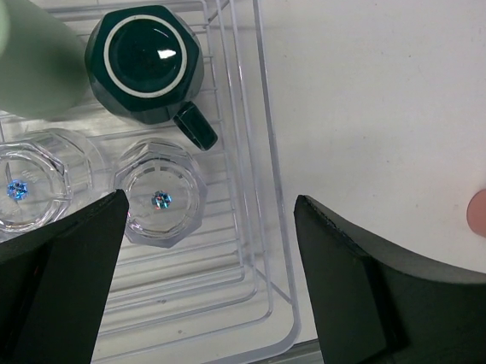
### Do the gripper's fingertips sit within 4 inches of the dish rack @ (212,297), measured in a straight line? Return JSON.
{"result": false}

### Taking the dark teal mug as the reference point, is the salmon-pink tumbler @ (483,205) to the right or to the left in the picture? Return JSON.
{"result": "right"}

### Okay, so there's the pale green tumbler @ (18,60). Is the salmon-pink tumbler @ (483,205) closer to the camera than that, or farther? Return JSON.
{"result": "farther"}

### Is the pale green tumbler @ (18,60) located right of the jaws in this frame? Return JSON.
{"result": false}

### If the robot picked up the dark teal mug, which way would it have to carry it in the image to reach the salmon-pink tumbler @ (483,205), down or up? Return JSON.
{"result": "down"}

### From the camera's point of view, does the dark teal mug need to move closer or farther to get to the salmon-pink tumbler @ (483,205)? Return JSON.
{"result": "farther"}

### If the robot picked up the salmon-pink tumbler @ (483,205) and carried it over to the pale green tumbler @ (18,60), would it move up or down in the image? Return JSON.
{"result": "up"}

